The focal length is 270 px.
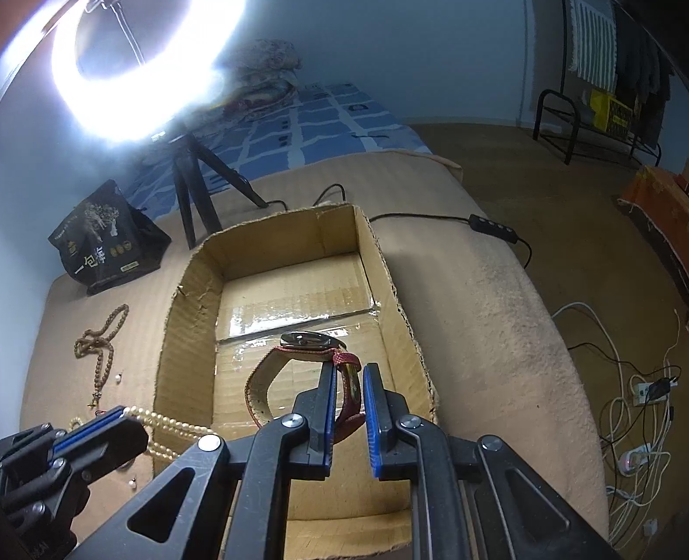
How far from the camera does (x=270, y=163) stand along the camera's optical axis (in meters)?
0.52

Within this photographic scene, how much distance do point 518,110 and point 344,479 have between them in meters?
2.08

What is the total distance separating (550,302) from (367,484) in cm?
68.7

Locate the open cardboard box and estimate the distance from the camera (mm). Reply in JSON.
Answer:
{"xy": [190, 274], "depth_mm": 225}

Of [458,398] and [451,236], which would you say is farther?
[451,236]

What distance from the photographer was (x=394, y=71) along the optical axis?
1146mm

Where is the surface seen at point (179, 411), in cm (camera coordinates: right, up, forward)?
(-12.6, -9.6, 15.6)

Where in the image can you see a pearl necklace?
(168, 421)

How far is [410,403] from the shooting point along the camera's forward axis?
0.15 meters

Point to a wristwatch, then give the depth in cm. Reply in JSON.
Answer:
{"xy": [315, 342], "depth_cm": 12.3}

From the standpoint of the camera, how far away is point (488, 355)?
0.19 m

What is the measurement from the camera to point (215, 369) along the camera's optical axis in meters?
0.21

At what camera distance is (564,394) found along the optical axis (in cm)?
15.5

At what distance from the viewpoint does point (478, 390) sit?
17.5cm

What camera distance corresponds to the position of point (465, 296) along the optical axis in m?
0.23

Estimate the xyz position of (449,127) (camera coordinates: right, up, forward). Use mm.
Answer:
(626, 933, 1346)

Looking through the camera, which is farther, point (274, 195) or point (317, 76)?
point (317, 76)

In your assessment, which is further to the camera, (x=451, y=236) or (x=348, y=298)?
(x=451, y=236)

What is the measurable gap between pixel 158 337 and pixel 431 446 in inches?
12.33

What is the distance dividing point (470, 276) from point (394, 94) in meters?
1.48
